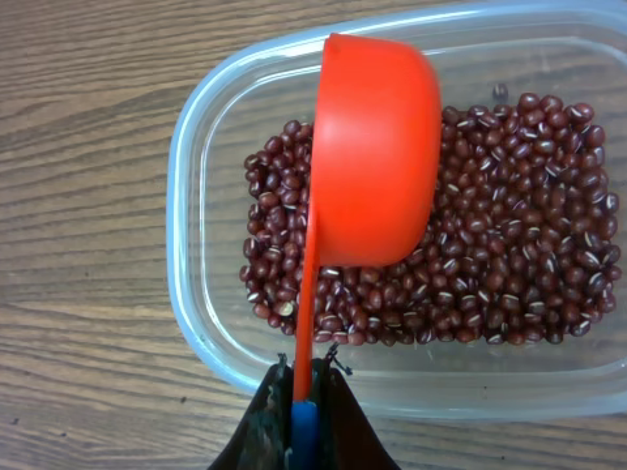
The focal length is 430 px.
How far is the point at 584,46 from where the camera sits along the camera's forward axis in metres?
0.173

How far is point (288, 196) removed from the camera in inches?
6.87

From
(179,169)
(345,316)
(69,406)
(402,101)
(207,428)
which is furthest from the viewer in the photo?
(69,406)

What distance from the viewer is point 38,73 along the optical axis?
10.04 inches

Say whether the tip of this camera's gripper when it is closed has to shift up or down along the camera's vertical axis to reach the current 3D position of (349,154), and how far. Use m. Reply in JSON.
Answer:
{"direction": "up", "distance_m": 0.053}

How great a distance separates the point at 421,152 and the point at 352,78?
0.024 metres

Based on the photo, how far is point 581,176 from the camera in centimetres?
14.5

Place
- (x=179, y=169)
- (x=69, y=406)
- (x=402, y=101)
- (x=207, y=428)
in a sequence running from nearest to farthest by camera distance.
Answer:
(x=402, y=101)
(x=179, y=169)
(x=207, y=428)
(x=69, y=406)

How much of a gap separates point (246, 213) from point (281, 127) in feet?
0.151

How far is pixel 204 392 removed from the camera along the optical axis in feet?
0.695

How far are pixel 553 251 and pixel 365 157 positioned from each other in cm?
9.3

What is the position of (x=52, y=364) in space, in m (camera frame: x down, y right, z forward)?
(0.072, -0.145, 0.236)

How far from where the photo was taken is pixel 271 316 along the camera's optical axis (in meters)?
0.163

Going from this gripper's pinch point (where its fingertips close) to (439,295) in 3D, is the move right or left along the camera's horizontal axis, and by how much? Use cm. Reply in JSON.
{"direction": "right", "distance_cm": 4.7}

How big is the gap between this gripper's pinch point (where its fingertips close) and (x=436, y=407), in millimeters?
43

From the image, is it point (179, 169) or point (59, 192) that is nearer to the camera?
point (179, 169)

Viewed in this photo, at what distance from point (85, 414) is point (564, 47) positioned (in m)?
0.292

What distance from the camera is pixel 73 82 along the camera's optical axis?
248mm

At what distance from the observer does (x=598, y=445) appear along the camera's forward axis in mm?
168

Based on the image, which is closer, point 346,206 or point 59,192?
point 346,206

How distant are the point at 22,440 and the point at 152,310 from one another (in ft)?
0.359

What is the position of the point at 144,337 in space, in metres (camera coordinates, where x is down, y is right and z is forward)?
(0.054, -0.089, 0.222)

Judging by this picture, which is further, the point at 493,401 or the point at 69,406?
the point at 69,406

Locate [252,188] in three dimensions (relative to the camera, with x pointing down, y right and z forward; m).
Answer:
(-0.019, -0.025, 0.175)

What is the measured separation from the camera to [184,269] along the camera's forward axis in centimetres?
13.8

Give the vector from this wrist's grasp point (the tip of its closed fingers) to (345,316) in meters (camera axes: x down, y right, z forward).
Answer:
(-0.003, 0.012, 0.067)
